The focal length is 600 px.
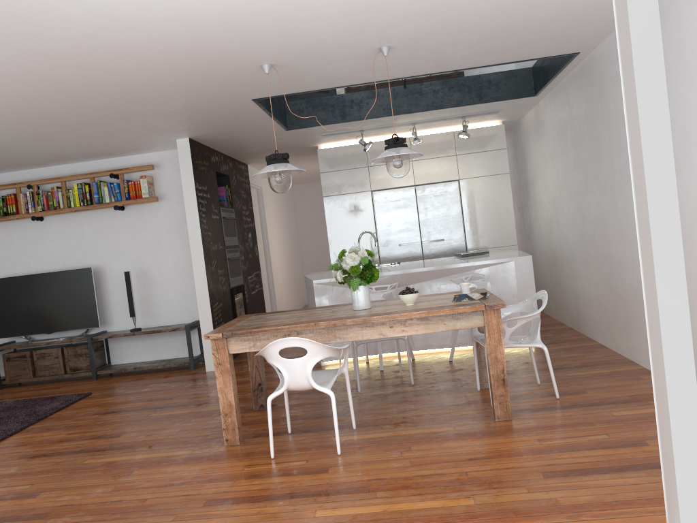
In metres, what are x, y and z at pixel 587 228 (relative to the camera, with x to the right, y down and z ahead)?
(2.20, -0.30, 5.58)

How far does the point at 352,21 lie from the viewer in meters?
3.58

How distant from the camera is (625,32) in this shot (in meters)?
1.80

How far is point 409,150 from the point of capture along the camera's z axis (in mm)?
4049

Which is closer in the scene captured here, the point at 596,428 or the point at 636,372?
the point at 596,428

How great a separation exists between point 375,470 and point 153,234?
4.79m

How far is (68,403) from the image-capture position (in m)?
5.64

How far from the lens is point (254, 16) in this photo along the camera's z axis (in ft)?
10.9

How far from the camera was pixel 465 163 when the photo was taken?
302 inches

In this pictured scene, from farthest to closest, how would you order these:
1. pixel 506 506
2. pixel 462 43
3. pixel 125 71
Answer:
pixel 462 43 > pixel 125 71 > pixel 506 506

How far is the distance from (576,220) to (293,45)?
3404mm

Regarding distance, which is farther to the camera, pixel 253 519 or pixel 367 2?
pixel 367 2

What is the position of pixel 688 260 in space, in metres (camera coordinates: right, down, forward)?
(2.06, -0.01, 3.67)

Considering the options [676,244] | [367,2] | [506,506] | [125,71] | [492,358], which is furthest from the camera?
[125,71]

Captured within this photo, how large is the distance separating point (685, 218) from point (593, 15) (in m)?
1.47

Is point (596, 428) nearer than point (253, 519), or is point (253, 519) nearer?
point (253, 519)

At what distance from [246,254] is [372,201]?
6.11 ft

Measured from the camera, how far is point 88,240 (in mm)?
7127

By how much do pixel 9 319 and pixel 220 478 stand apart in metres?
4.96

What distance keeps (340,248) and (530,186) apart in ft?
8.37

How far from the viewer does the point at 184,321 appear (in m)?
7.07

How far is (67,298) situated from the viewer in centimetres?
698

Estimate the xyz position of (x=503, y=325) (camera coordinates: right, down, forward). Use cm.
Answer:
(102, 42, 399)
